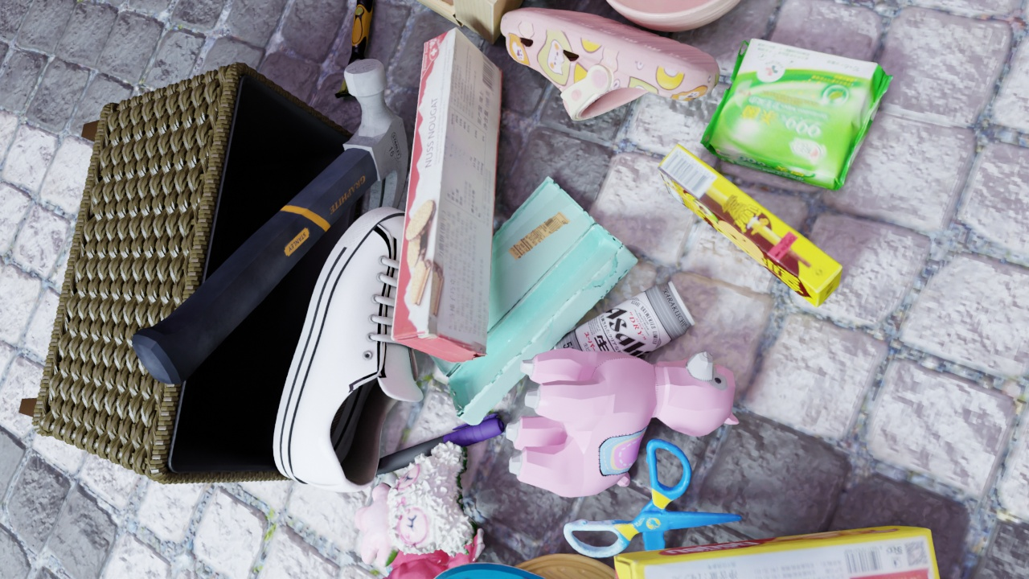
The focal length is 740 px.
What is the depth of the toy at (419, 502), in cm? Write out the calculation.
Edge pixels: (435, 446), (435, 577)
Real size across the line of sight ≈ 10.3 cm
Apparent size = 577 − 446 = 131 px
Depth = focal length × real size ÷ apparent size = 740 × 10.3 ÷ 131 = 58.2 cm
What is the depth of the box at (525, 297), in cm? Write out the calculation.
Edge pixels: (616, 238), (455, 408)
Real size across the line of sight ≈ 19.4 cm
Apparent size = √((616 − 455)² + (408 − 238)²) = 234 px
Depth = focal length × real size ÷ apparent size = 740 × 19.4 ÷ 234 = 61.4 cm
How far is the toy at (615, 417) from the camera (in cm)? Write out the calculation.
Edge pixels: (521, 417), (738, 423)
Real size across the line of sight ≈ 15.8 cm
Apparent size = √((738 − 521)² + (423 − 417)²) = 217 px
Depth = focal length × real size ÷ apparent size = 740 × 15.8 ÷ 217 = 53.9 cm
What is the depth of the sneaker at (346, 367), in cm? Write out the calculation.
Edge pixels: (400, 209), (316, 488)
Real size across the line of sight ≈ 24.2 cm
Apparent size = √((400 − 316)² + (488 − 209)²) = 291 px
Depth = focal length × real size ÷ apparent size = 740 × 24.2 ÷ 291 = 61.5 cm
